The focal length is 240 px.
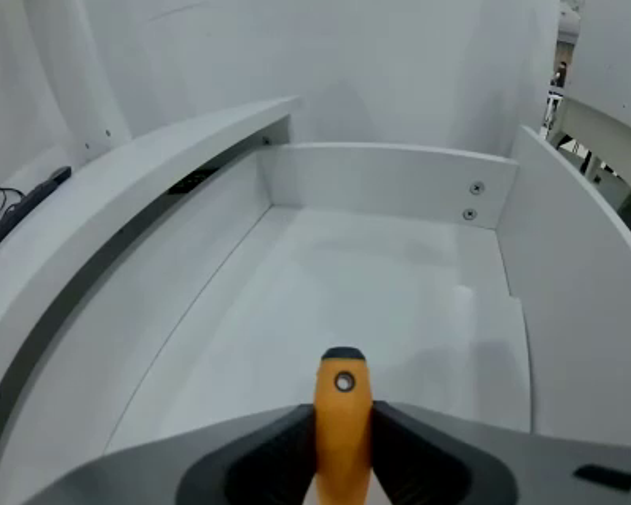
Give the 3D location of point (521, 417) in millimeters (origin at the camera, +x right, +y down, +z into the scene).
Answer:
(116, 90, 85)

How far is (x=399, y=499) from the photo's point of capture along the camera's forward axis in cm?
6.5

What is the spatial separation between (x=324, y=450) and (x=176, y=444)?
2.60 inches

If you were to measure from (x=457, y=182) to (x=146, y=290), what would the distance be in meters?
0.297

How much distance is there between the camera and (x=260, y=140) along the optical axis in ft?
0.959

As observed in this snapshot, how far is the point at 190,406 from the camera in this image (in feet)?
0.456

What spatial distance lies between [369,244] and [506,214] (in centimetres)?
14.4

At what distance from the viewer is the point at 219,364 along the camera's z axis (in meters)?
0.161

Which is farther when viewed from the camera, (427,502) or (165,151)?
(165,151)

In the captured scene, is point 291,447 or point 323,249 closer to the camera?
point 291,447

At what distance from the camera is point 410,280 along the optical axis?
0.619 ft

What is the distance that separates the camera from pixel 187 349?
177 mm

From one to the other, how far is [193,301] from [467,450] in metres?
0.238

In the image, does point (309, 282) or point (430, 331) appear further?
point (309, 282)

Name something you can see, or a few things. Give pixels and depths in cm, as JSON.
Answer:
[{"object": "screwdriver", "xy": [340, 458], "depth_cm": 8.4}, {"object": "open drawer", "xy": [388, 280], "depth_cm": 19.3}]

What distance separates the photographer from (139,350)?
0.531 ft

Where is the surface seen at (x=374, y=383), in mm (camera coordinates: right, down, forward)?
(35, 80, 128)

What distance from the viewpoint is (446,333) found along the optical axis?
0.143 metres
